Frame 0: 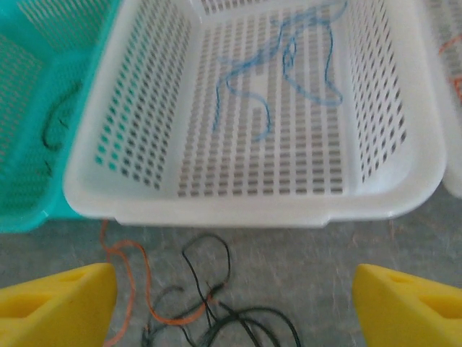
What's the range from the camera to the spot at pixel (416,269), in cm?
From the lens, the spot at pixel (416,269) is about 22.3 cm away.
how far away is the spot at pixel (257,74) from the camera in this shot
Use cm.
The spot at pixel (257,74) sits 33.8 cm from the camera.
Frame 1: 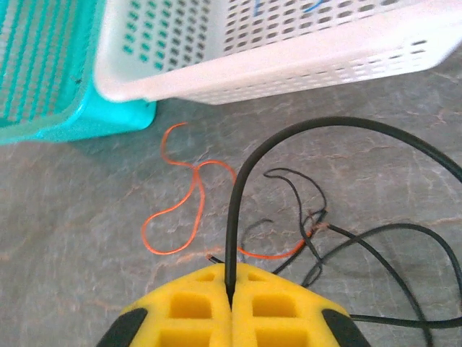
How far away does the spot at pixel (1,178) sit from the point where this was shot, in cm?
Measured from the camera, the spot at pixel (1,178) is 48.7 cm away.
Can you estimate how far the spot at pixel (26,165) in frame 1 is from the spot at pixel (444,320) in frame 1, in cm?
The distance from the spot at pixel (444,320) in frame 1 to the spot at pixel (26,165) in frame 1 is 54.9 cm.
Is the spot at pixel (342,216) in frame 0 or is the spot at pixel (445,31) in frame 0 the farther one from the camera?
Of the spot at pixel (342,216) in frame 0 and the spot at pixel (445,31) in frame 0, the one sitting further away is the spot at pixel (445,31) in frame 0.
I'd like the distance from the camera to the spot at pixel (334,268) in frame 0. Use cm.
Measured from the camera, the spot at pixel (334,268) in frame 0 is 24.0 cm away.
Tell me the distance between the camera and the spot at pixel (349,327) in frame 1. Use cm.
From the lens, the spot at pixel (349,327) in frame 1 is about 5.7 cm away.
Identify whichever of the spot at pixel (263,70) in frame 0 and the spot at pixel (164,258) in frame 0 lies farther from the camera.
Looking at the spot at pixel (263,70) in frame 0 and the spot at pixel (164,258) in frame 0, the one further back is the spot at pixel (263,70) in frame 0.
